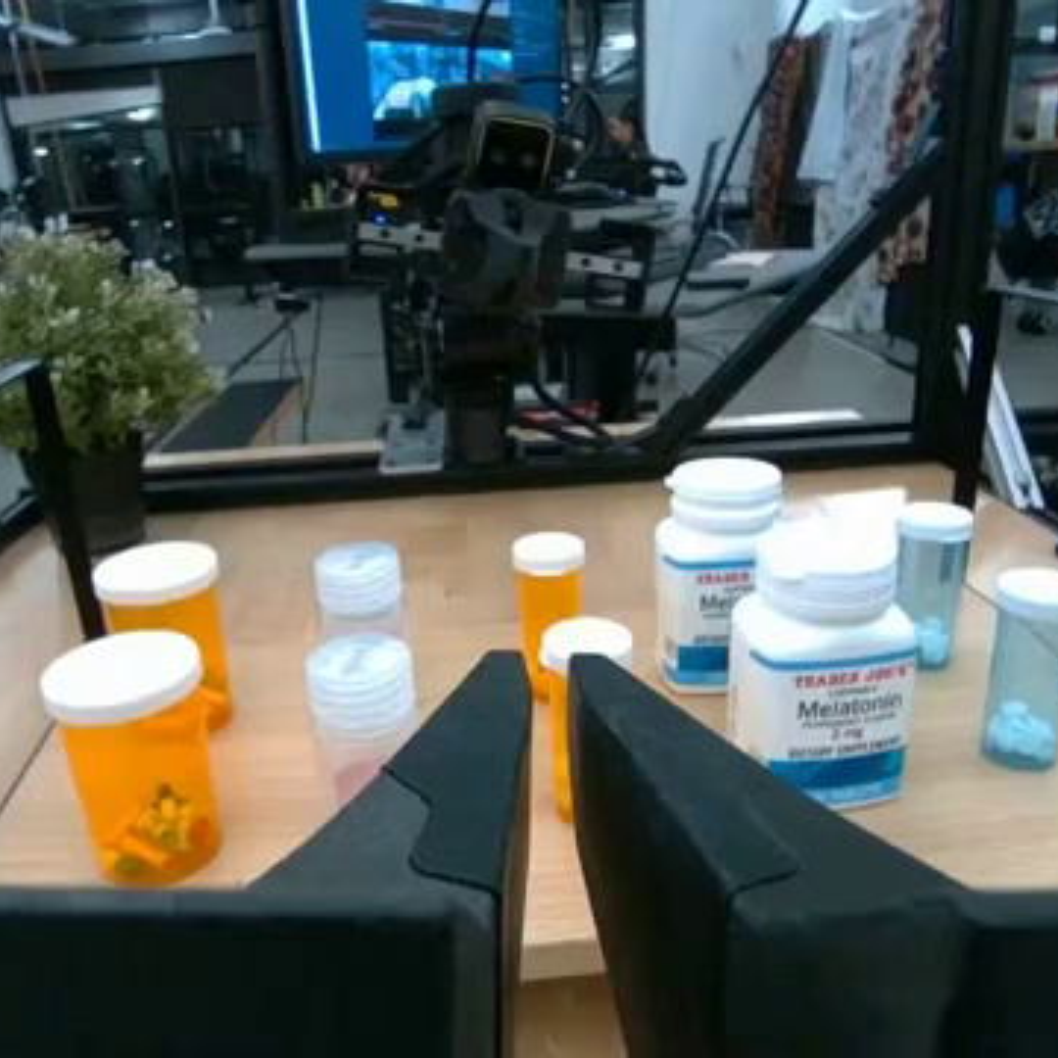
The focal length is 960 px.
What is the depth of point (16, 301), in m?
0.596
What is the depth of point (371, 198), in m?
0.567
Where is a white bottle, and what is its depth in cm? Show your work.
Pixel: (827, 636)
Edge pixels: (733, 664), (915, 664)
Apparent span = 915 − 733 = 182 px
True span ≈ 5.2 cm
Distance = focal length × true span ÷ apparent span = 960 × 5.2 ÷ 182 = 27.4 cm
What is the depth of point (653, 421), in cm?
78.0
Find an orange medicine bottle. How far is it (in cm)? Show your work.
Pixel: (121, 689)
Edge pixels: (71, 767), (208, 752)
Apparent span = √((208 − 71)² + (767 − 752)²) = 138 px
True span ≈ 3.9 cm
Distance = focal length × true span ÷ apparent span = 960 × 3.9 ÷ 138 = 27.1 cm
